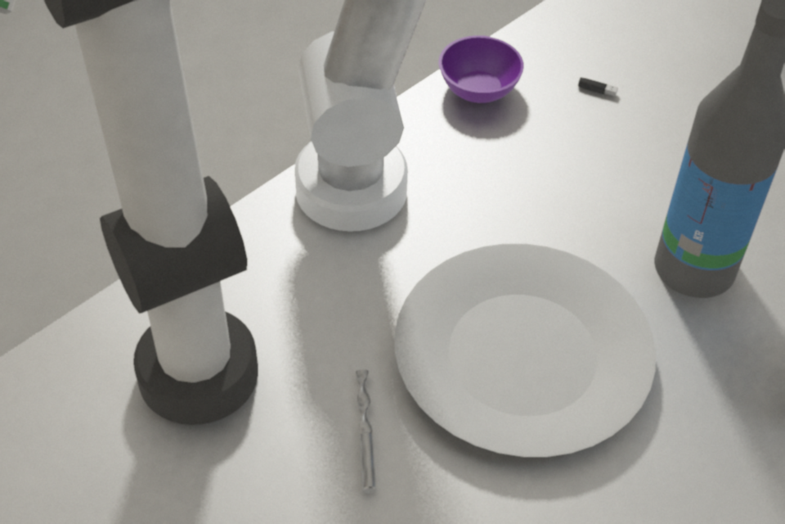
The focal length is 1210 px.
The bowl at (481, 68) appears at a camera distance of 50.4 inches.
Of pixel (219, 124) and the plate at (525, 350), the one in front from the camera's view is the plate at (525, 350).
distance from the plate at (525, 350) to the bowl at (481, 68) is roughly 14.3 inches
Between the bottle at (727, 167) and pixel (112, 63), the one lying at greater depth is the bottle at (727, 167).
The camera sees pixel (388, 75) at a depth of 40.4 inches.
